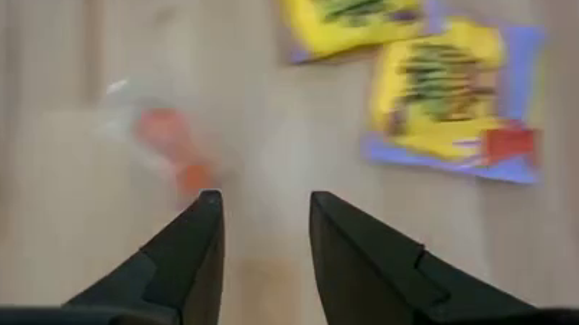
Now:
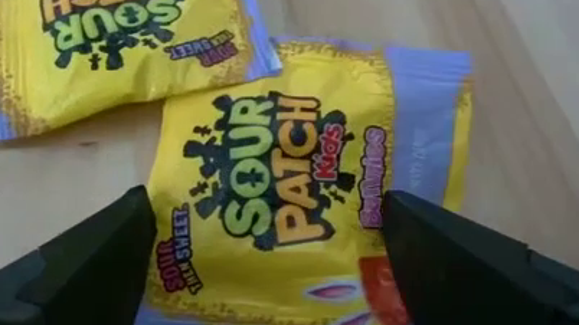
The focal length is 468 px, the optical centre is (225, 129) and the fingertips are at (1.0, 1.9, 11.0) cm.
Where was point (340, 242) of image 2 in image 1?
[477, 121]
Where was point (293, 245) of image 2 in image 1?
[453, 120]
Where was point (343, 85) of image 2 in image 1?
[482, 42]
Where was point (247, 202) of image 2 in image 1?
[430, 99]
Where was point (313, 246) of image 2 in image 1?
[462, 122]
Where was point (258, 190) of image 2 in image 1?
[436, 94]
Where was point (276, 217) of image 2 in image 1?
[446, 107]
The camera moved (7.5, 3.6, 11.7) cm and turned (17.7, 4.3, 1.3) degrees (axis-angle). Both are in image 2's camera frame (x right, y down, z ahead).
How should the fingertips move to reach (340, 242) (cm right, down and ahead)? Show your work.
Same point in image 1: (477, 121)
Lens distortion: small
Without the rotation = (477, 121) rotated by (-17.7, -4.3, -1.3) degrees = (444, 262)
Parallax in x = 444 - 340 = 104 px
Pixels from centre = 444 - 225 = 219 px
Depth = (focal length * move right - pixels from centre * move ahead) / parallax = (468 * 7.5 - 219 * 11.7) / 104 = (3510 - 2562.3) / 104 = 947.7 / 104 = 9.1 cm
Right of the camera = (x - centre x) * depth / focal length = (340 - 225) * 9.1 / 468 = 2.2 cm
Down from the camera = (y - centre y) * depth / focal length = (242 - 129) * 9.1 / 468 = 2.2 cm
From the fingertips = (right, down, depth) - fingertips = (2.2, 2.2, 9.1) - (1.0, 1.9, 11.0) = (1.2, 0.3, -1.9) cm
Between the fingers? yes
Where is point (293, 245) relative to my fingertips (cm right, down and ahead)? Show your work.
Same point in image 1: (453, 120)
Lens distortion: small
Without the rotation = (453, 120) rotated by (-17.7, -4.3, -1.3) degrees = (420, 261)
Parallax in x = 420 - 293 = 127 px
Pixels from centre = 420 - 225 = 195 px
Depth = (focal length * move right - pixels from centre * move ahead) / parallax = (468 * 7.5 - 195 * 11.7) / 127 = (3510 - 2281.5) / 127 = 1228.5 / 127 = 9.7 cm
Right of the camera = (x - centre x) * depth / focal length = (293 - 225) * 9.7 / 468 = 1.4 cm
Down from the camera = (y - centre y) * depth / focal length = (245 - 129) * 9.7 / 468 = 2.4 cm
From the fingertips = (right, down, depth) - fingertips = (1.4, 2.4, 9.7) - (1.0, 1.9, 11.0) = (0.4, 0.5, -1.3) cm
Between the fingers? yes
